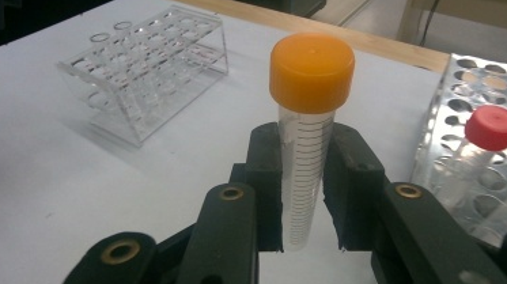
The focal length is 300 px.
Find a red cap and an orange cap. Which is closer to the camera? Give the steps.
Red cap: pixel (494, 125), depth ≈ 12.8 cm
Orange cap: pixel (311, 57), depth ≈ 6.2 cm
Compare the depths: 6.2 < 12.8
Answer: orange cap
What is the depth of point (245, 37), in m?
0.457
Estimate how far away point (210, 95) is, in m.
0.359
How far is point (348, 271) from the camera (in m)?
0.219
